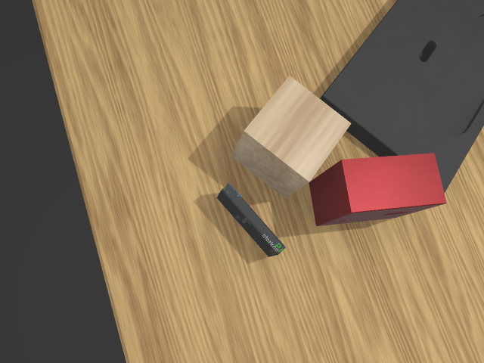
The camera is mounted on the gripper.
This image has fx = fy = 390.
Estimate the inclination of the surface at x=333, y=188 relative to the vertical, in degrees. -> 0
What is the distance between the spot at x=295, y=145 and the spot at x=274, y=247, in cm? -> 6.1
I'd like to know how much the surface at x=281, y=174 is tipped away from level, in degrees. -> 90
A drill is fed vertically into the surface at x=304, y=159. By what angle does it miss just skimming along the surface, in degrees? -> 90
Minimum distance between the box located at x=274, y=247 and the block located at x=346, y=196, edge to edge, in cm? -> 3.4
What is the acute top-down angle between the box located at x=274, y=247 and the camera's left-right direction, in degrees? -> 48
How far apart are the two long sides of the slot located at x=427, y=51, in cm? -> 0.8
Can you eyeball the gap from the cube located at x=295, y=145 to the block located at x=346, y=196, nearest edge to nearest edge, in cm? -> 0.6
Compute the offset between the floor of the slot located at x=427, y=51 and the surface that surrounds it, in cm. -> 1.2
